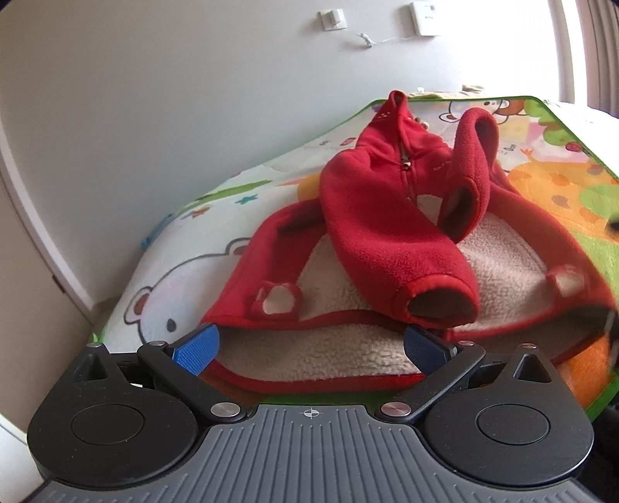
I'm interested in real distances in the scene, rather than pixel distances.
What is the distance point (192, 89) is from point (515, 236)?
3.441 ft

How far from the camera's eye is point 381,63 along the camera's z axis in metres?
0.91

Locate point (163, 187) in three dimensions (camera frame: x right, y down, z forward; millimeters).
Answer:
(-577, -264, 1013)

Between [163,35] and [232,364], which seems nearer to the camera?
[232,364]

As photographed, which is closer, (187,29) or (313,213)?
(313,213)

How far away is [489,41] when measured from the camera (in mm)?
858

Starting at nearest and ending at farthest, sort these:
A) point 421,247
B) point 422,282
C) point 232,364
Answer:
1. point 422,282
2. point 421,247
3. point 232,364

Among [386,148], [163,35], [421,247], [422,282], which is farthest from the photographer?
[163,35]

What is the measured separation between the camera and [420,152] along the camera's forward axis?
1.372 feet

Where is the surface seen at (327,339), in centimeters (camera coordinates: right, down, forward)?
(1.2, 5.5, 18.1)

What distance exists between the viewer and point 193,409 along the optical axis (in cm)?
6.1

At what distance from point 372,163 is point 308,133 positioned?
2.234ft

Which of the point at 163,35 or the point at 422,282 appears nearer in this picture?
the point at 422,282

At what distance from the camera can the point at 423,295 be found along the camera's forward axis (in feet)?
0.50

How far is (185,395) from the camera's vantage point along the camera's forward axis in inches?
2.55

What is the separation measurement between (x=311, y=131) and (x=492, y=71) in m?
0.95

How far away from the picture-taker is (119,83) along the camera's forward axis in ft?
2.49

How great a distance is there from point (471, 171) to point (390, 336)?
137mm

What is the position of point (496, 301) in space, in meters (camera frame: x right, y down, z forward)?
(0.137, 0.035, 0.177)

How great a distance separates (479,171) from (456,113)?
649 mm

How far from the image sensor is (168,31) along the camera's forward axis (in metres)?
0.70

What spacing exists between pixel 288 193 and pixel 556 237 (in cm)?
38.6

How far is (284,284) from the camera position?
0.741 ft
